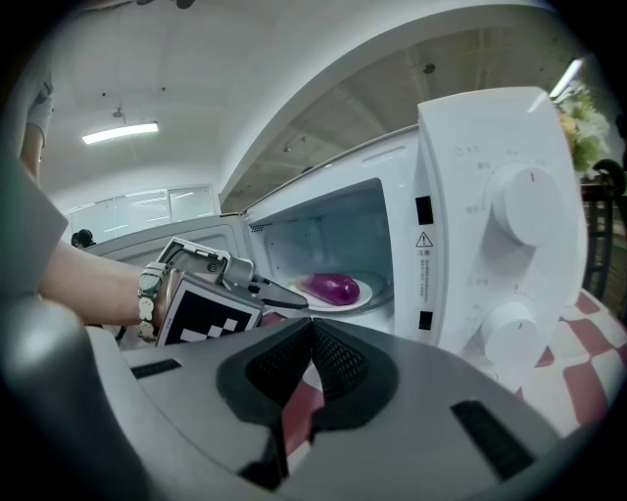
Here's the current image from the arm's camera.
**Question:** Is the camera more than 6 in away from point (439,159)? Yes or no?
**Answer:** no

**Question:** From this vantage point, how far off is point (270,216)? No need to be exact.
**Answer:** about 10 in

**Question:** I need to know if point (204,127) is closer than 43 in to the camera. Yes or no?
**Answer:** no

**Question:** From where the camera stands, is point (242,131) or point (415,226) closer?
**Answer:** point (415,226)

